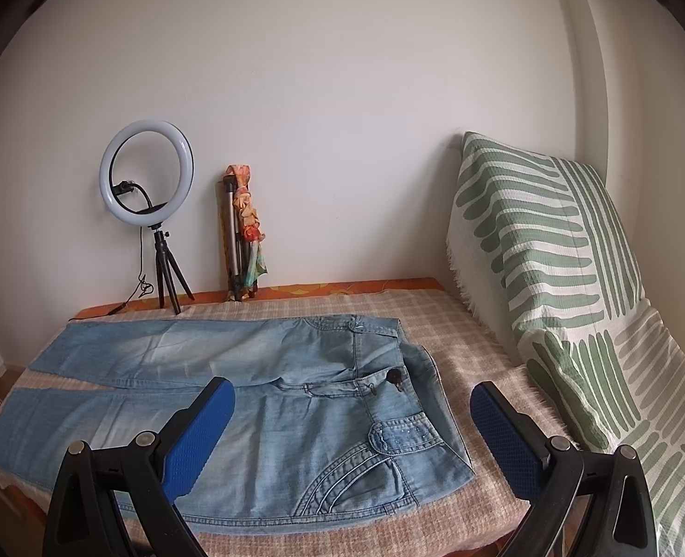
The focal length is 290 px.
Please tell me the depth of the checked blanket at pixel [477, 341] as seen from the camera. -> The checked blanket at pixel [477, 341] sits about 20.2 inches away.
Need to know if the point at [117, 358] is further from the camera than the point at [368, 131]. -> No
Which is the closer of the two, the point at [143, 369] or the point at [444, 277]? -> The point at [143, 369] is nearer.
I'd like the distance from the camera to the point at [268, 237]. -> Looks like 27.5 inches.
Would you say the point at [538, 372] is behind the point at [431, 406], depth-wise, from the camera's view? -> Yes
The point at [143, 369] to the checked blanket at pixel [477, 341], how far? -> They're about 25.5 inches apart.
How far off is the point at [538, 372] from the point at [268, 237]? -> Best guess: 26.5 inches.
